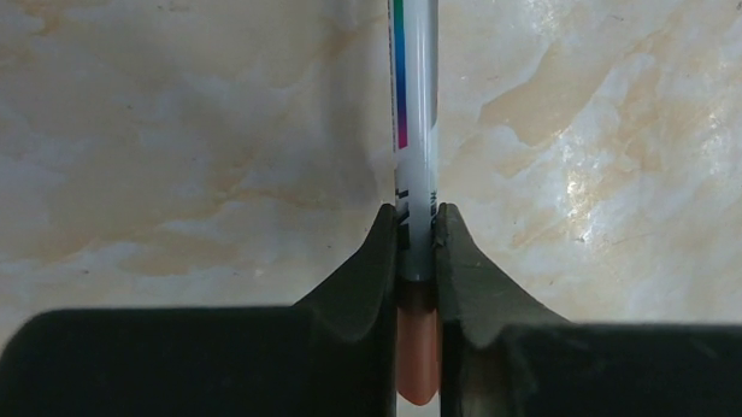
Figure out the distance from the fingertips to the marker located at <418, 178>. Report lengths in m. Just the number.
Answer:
0.033
